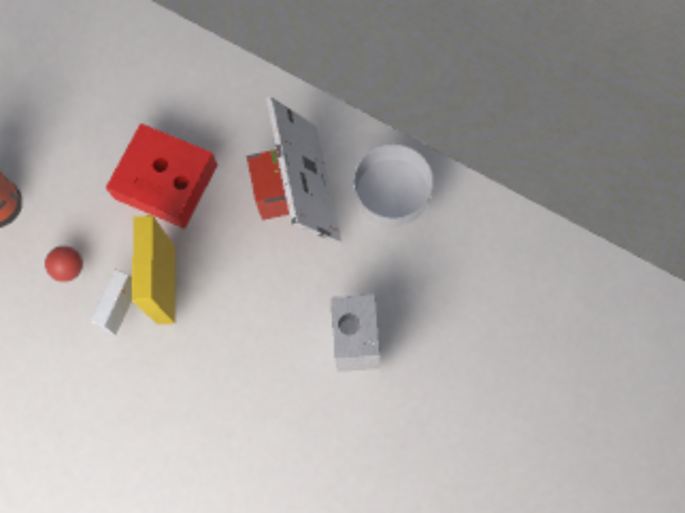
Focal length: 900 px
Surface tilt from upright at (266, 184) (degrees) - 90°
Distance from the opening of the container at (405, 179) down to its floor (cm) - 3.3 cm
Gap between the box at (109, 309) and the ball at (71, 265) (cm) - 4.4 cm
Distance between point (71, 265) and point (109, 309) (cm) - 7.2 cm
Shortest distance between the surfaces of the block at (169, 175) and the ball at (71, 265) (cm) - 7.3 cm
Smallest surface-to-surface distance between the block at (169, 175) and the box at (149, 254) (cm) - 2.3 cm
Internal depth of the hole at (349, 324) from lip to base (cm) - 2.8 cm
